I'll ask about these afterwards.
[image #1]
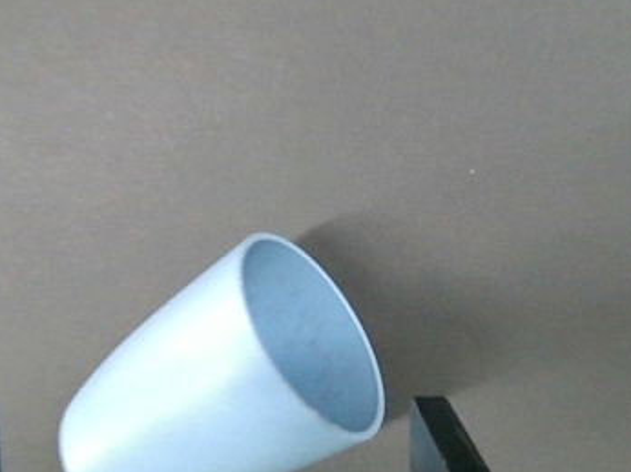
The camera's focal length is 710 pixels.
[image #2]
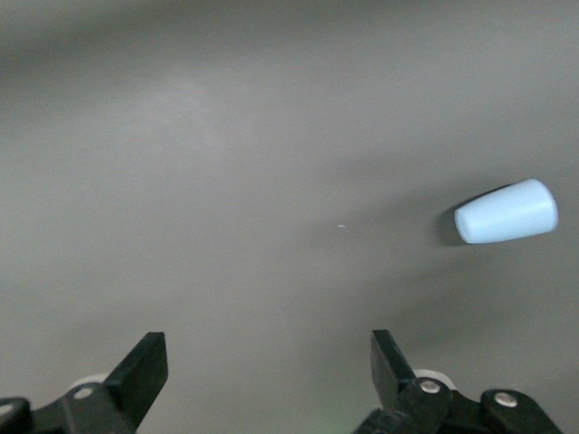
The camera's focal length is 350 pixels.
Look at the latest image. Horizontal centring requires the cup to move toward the left.
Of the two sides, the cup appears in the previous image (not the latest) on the left.
